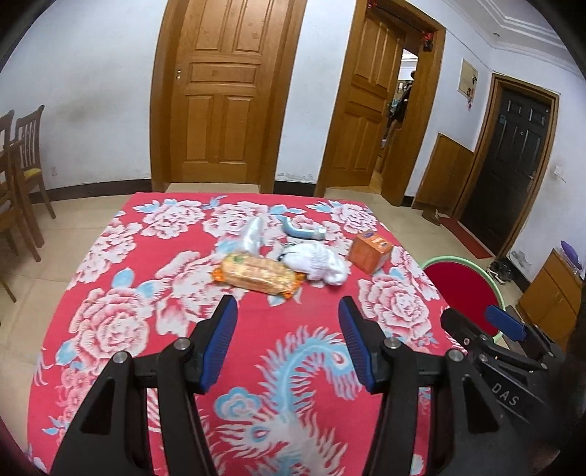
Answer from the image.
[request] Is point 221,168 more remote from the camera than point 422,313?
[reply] yes
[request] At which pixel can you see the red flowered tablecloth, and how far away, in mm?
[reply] 175,329, 192 millimeters
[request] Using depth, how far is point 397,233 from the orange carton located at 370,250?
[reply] 1509 millimeters
